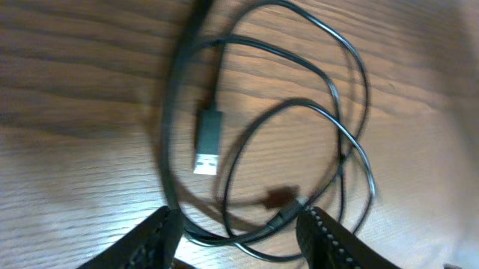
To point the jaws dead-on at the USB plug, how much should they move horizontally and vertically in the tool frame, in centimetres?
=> 2.0 cm left; 0.8 cm up
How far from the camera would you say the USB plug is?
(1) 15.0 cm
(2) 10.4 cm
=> 1
